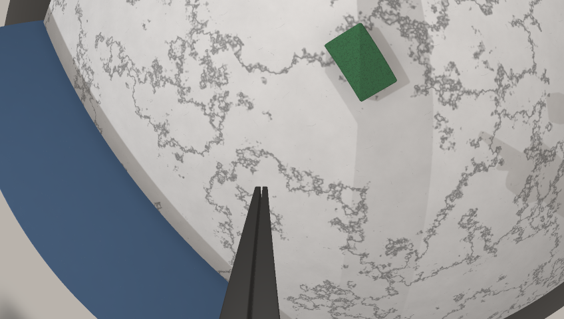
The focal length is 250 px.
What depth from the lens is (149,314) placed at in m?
0.407

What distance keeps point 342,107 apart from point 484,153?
0.881 feet

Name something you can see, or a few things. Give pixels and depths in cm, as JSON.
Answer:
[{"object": "sponge", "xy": [361, 62], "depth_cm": 29.7}]

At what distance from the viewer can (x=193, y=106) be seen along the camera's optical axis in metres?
0.424

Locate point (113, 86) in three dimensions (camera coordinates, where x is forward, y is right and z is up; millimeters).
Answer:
(454, -388, 168)

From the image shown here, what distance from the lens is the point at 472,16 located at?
0.243m

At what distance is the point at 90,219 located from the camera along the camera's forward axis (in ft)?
1.351

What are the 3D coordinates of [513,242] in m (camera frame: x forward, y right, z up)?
(0.363, 0.539, -0.194)

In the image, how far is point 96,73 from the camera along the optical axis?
1.486 feet

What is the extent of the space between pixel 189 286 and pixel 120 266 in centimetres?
18.3

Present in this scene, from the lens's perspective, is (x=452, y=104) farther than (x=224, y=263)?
No

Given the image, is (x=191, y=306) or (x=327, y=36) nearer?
(x=327, y=36)

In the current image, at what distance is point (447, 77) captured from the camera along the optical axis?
0.296 m

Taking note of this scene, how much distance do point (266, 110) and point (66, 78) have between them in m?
0.614

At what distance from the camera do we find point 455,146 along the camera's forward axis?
1.094 feet

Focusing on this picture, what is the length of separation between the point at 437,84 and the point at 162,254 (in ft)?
2.190

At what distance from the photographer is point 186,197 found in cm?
52.6

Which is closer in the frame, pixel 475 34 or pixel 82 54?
pixel 475 34
